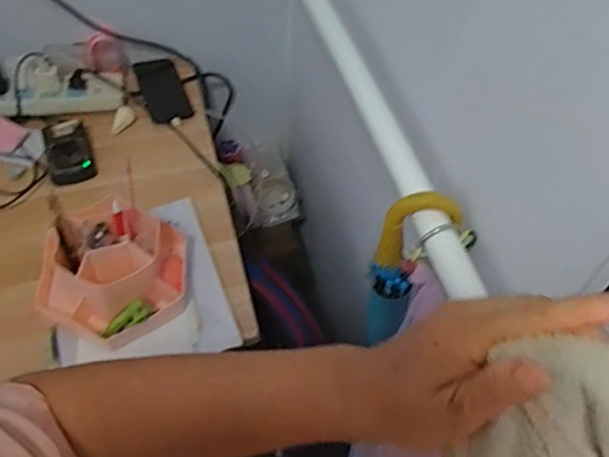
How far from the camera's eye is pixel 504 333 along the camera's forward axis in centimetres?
27.1

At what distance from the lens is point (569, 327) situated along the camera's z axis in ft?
0.86

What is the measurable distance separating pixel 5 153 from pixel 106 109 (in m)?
0.17

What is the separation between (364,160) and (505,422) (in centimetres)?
112.5

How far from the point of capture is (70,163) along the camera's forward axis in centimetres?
92.9

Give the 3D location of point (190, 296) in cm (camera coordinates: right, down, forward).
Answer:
(-15.0, 8.9, 80.2)

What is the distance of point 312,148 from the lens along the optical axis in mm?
1377

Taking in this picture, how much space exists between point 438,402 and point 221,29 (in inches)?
42.71

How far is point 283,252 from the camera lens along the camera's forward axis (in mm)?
1294

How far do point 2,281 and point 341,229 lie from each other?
0.79 m

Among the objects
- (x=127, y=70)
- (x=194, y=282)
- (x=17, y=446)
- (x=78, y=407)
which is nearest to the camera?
(x=17, y=446)

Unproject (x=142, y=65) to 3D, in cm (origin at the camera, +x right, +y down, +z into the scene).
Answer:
(-29.8, -30.5, 109.0)

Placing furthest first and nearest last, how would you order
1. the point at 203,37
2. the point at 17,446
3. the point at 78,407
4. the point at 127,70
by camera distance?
the point at 203,37 > the point at 127,70 > the point at 78,407 > the point at 17,446

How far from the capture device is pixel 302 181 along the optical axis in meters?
1.41

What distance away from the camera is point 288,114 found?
4.386ft

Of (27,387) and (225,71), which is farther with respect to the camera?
(225,71)

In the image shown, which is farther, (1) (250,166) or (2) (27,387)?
(1) (250,166)

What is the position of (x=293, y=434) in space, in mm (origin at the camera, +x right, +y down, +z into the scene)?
(-5, 114, 335)

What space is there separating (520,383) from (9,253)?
804 millimetres

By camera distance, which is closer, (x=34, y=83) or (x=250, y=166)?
(x=34, y=83)

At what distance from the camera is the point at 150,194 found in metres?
0.94

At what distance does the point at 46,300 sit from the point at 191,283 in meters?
0.18

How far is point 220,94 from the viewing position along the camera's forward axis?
1.20m
